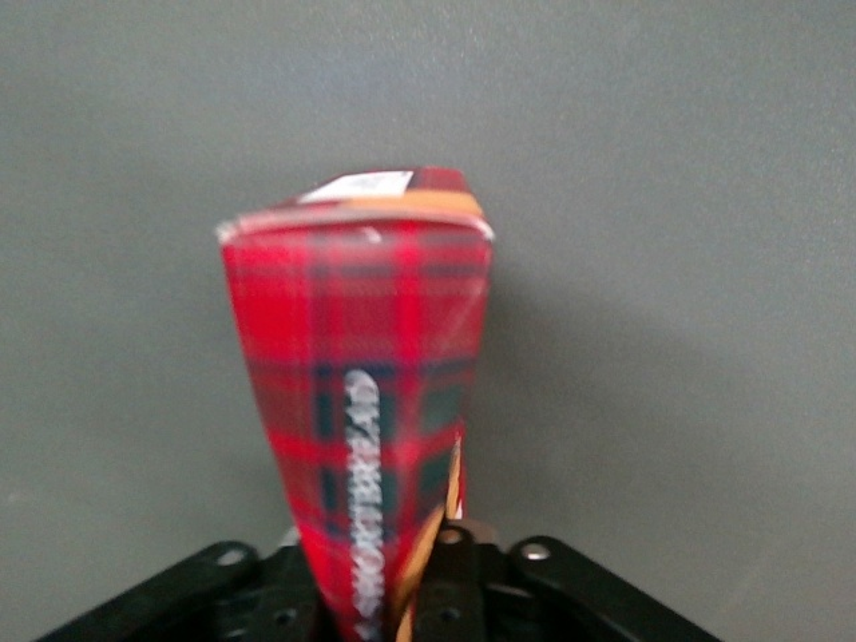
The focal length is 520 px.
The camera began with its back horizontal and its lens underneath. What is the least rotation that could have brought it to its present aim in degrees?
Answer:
17
